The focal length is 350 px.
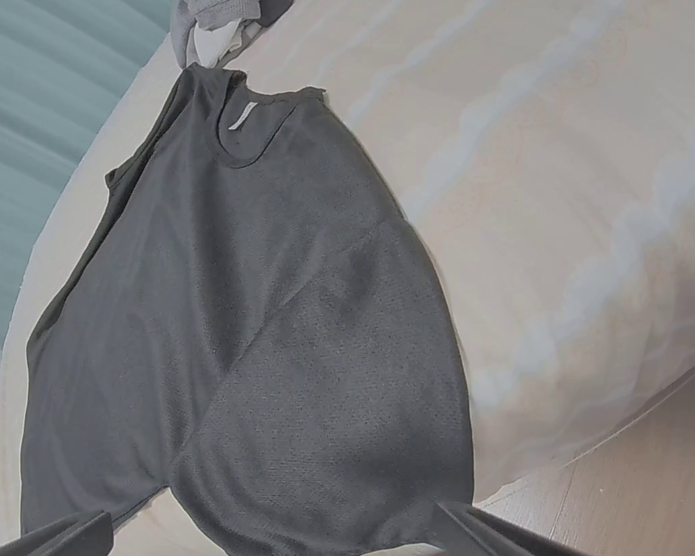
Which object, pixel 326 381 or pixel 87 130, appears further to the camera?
pixel 87 130

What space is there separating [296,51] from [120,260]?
0.281m

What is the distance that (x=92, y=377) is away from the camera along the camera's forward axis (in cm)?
27.1

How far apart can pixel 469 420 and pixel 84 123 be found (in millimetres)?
1859

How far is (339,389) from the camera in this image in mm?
140

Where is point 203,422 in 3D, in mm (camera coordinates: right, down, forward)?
(-74, 75, 163)

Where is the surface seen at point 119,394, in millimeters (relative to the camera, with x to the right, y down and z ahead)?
(-180, 90, 229)

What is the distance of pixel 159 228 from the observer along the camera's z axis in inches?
11.71

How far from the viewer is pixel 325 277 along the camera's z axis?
0.160 metres

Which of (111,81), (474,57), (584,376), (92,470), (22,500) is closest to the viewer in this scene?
(584,376)

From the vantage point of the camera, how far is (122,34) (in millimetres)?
1147

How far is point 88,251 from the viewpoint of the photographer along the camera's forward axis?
1.399ft

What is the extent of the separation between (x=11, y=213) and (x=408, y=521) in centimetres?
217.0

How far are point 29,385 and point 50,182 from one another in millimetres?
1484

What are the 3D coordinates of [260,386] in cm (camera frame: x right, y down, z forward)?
(-4.0, 5.1, 15.6)

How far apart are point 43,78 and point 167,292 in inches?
65.14

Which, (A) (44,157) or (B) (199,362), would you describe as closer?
(B) (199,362)

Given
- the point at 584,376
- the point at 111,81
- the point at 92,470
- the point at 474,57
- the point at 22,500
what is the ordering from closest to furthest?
1. the point at 584,376
2. the point at 474,57
3. the point at 92,470
4. the point at 22,500
5. the point at 111,81

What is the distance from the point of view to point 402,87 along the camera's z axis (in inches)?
7.63

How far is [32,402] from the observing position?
0.385 meters

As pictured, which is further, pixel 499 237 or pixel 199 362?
pixel 199 362

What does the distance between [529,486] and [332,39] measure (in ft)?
1.793

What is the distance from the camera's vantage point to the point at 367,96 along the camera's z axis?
0.208m
